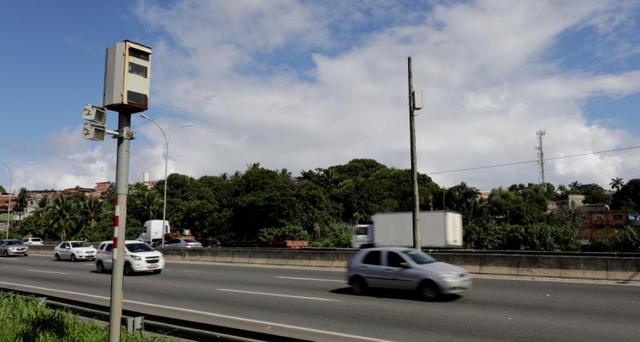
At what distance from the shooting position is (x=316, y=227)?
58.9 metres

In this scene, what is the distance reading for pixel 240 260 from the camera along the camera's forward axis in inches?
1129

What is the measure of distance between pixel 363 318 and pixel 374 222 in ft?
93.4

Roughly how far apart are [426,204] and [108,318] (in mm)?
75365

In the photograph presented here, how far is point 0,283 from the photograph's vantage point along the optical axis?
18203mm

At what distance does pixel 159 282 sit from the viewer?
18.1 m

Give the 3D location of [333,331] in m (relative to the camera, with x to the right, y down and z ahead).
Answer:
(0.26, 3.14, 9.34)

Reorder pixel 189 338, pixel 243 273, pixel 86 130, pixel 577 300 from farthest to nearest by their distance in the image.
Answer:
pixel 243 273
pixel 577 300
pixel 189 338
pixel 86 130

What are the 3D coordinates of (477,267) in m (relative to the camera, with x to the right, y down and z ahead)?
(6.64, 4.06, 20.08)

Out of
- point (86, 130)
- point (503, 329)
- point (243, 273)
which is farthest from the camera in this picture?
point (243, 273)

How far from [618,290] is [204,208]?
61.0m

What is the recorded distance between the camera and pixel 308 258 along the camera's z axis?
83.6 ft

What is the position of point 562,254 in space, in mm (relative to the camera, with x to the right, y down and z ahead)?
(13486, 4637, 26484)

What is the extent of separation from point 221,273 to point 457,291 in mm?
12124

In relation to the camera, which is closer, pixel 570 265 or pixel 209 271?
pixel 570 265

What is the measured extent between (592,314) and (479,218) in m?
71.1

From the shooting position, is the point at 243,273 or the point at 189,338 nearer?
the point at 189,338

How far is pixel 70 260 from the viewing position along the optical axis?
33.2 meters

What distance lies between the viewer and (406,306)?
12.0m

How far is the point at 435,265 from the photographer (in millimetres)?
13289

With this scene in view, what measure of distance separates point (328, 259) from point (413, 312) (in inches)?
536

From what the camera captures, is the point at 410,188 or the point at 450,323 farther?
the point at 410,188

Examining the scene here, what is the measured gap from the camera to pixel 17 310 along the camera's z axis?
29.8 feet
